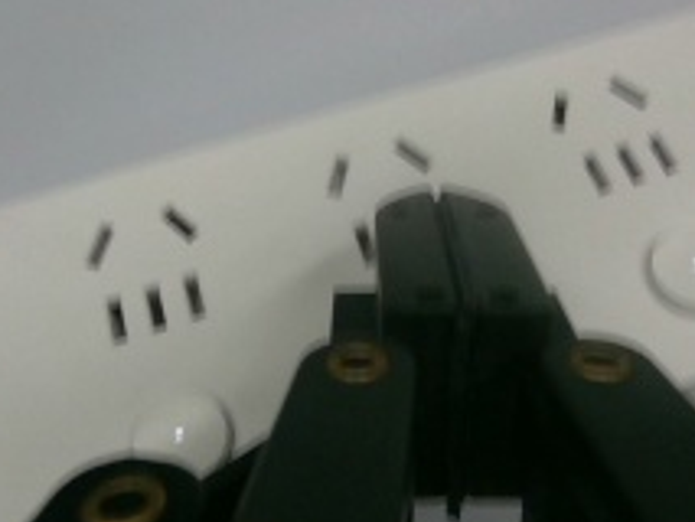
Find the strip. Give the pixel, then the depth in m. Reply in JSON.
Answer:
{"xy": [233, 265], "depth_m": 0.118}

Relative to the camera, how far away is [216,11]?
190mm

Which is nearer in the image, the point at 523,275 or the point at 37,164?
the point at 523,275

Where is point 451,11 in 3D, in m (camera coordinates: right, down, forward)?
(0.027, -0.065, 0.184)

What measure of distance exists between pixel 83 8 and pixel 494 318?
0.16 meters

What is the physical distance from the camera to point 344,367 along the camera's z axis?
0.08 metres

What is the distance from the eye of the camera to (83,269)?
120 millimetres

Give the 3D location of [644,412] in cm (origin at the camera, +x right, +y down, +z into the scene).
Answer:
(2.9, 1.5, 6.7)

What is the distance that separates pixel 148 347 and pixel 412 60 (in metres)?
0.10

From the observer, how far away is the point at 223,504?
0.07 metres

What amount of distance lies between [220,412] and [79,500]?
44mm

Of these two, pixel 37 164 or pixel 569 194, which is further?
pixel 37 164

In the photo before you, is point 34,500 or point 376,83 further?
point 376,83

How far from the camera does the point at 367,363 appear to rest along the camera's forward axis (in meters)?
0.08

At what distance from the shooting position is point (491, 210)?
0.324 feet

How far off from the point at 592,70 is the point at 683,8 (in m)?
0.07

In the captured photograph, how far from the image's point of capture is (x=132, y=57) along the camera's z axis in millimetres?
184

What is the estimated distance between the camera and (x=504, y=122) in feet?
0.42
